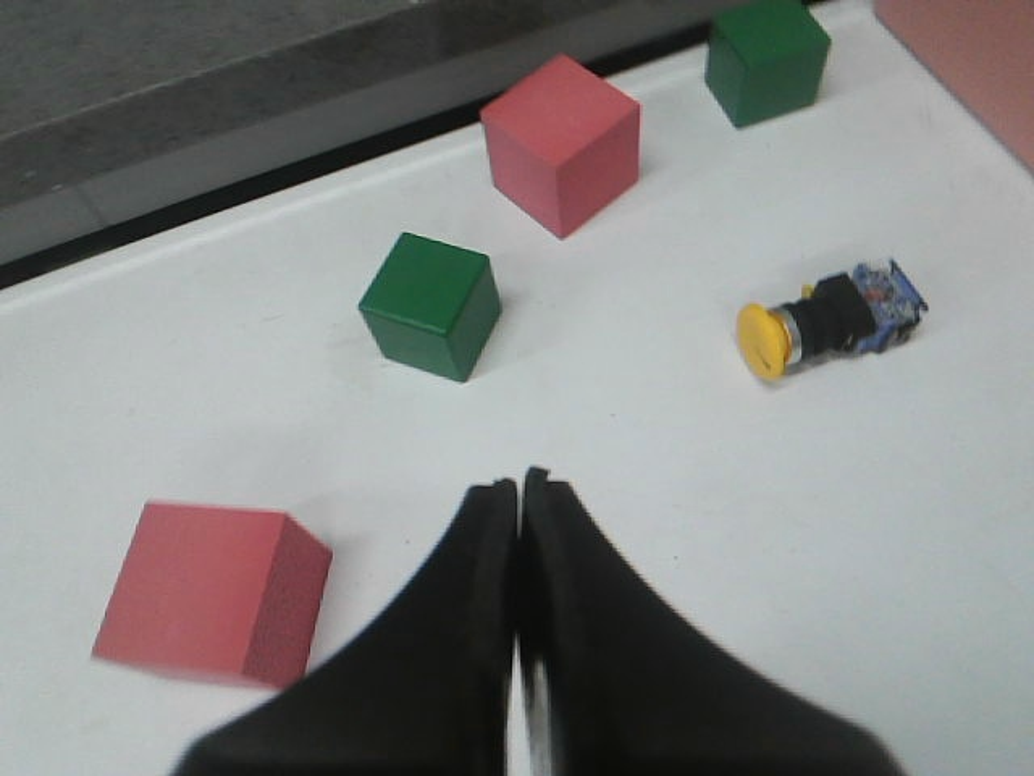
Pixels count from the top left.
29 millimeters: is the green cube @ column 428, row 307 wider than that? Answer in JSON.
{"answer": true}

